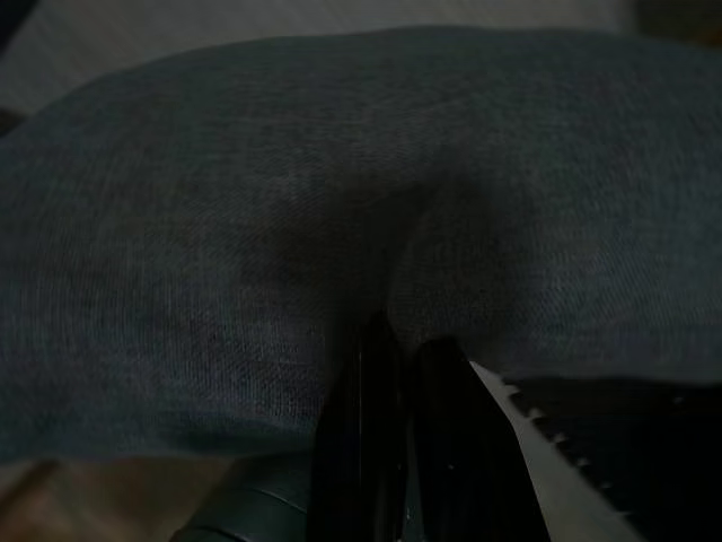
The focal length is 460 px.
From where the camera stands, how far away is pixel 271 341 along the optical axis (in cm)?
9.3

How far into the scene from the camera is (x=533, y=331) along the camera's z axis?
0.298 feet

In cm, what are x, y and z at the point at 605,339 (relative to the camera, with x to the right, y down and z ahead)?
(5.0, 1.5, 9.3)

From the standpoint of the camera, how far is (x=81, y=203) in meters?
0.097

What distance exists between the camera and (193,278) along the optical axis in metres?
0.091

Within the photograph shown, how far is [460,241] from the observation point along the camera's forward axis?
0.291 feet

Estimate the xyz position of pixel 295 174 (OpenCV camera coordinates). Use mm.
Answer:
(-14, -19, 96)

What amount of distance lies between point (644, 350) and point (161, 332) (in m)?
0.099

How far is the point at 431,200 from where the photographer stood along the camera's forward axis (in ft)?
0.298

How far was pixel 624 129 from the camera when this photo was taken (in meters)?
0.087

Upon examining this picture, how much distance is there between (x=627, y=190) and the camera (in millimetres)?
84

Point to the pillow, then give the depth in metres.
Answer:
(337,169), 0.096 metres

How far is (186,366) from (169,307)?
1.2 centimetres
